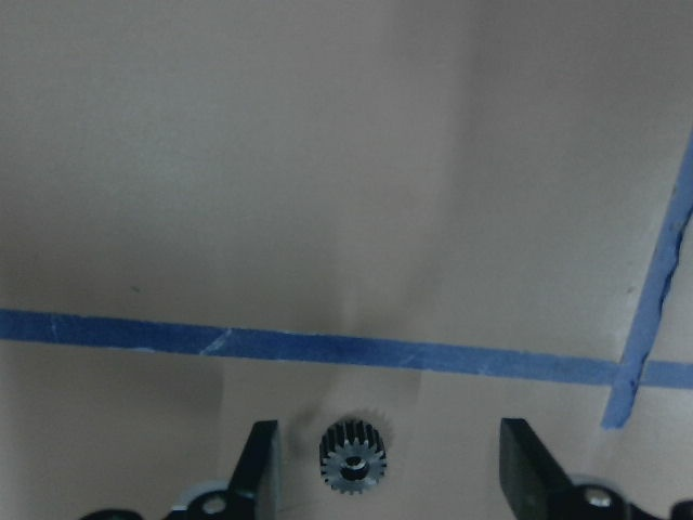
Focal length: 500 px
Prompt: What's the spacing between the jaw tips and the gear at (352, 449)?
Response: approximately 0.012 m

